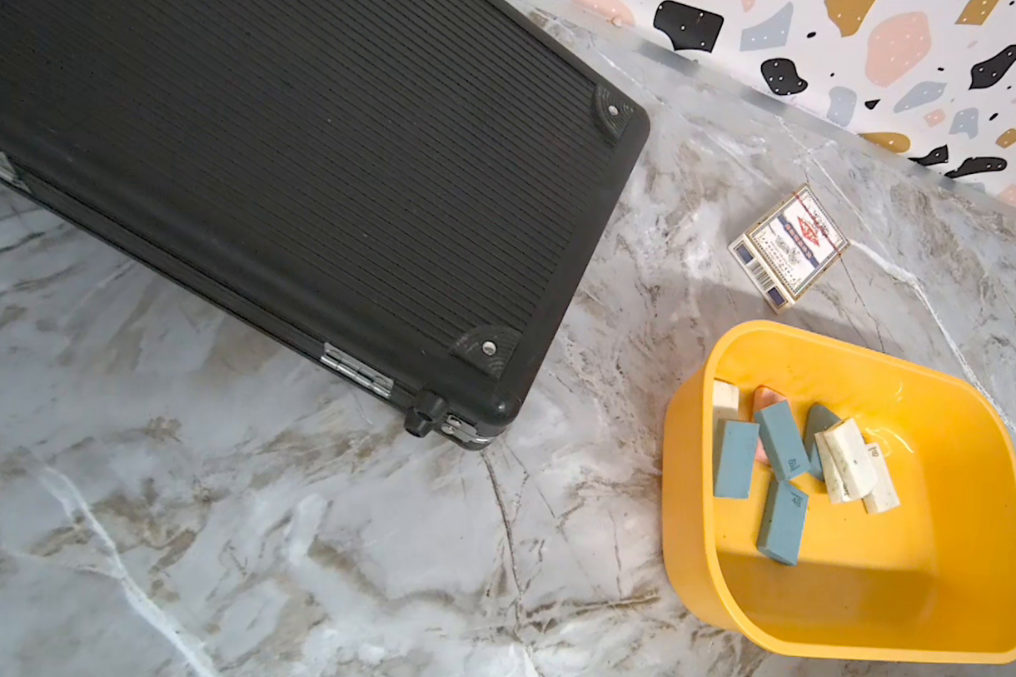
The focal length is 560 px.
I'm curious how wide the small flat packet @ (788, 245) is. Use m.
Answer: approx. 0.057 m
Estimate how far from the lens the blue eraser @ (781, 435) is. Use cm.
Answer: approx. 34.6 cm
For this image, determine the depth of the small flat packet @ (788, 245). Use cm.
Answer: approx. 40.4 cm
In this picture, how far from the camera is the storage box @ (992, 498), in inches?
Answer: approx. 14.6 in
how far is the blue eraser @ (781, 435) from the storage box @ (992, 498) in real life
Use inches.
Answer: approx. 6.1 in
